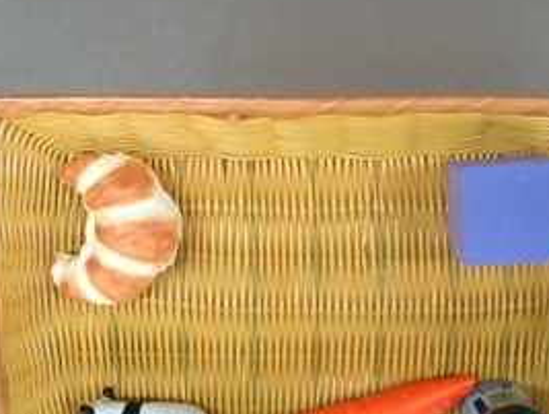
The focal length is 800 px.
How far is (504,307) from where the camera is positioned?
532 mm

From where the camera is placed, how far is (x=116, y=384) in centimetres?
56.1

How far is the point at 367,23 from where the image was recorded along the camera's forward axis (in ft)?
1.74

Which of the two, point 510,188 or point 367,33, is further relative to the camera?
point 367,33

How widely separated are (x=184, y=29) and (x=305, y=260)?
0.17m

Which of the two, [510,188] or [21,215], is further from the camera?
[21,215]

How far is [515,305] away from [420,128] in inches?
5.62

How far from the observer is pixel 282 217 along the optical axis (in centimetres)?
54.1

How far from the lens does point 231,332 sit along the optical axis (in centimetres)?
55.1

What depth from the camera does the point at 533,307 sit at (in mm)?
526

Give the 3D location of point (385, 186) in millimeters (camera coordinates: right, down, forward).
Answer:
(75, -14, 534)

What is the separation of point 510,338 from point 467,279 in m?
0.05

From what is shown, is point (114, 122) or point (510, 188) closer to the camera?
point (510, 188)

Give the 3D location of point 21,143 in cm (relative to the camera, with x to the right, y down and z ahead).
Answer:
(-16.0, -4.1, 51.8)

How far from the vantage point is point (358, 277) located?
0.54 m

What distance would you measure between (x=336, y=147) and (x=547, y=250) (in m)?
0.15

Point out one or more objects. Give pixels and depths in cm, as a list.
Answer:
- orange-yellow tray (295, 112): 47.7 cm

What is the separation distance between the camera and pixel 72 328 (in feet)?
1.82
